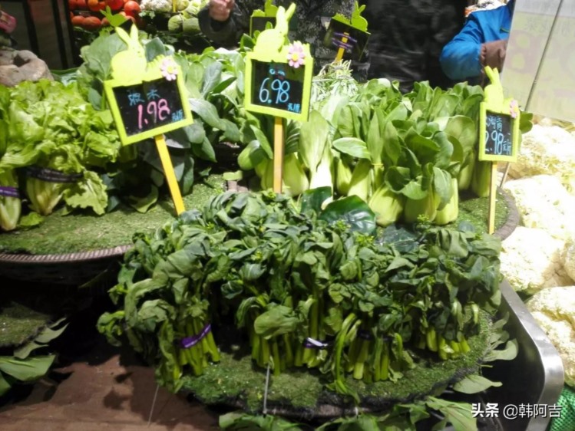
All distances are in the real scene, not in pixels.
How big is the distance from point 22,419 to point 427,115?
1.49m

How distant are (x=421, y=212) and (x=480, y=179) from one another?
33 cm

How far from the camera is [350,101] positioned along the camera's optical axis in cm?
150

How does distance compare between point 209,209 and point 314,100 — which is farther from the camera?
point 314,100

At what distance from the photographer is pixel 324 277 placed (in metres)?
0.91

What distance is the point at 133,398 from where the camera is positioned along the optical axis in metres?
1.24

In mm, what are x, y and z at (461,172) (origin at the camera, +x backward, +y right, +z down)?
(-1460, 567, -141)

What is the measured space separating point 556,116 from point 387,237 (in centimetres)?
86

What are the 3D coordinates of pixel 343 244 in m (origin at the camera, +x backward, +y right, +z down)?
(-0.99, 0.12, 0.06)

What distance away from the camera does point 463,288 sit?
992 mm

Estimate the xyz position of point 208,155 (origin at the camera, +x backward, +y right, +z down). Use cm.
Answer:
(-140, -25, -19)

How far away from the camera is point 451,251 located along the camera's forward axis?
3.20ft

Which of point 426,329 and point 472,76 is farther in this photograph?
point 472,76

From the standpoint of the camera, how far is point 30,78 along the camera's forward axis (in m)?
1.54

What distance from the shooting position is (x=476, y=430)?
104cm

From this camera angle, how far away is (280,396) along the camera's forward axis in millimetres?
985

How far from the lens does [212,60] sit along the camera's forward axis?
156cm

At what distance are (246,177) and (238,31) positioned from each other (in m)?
1.17

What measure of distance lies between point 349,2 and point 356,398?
1902mm

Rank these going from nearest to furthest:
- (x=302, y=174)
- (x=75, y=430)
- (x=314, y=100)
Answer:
(x=75, y=430)
(x=302, y=174)
(x=314, y=100)

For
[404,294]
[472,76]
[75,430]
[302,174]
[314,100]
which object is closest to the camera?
[404,294]

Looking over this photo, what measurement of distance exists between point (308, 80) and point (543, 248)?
102cm

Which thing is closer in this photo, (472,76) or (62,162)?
(62,162)
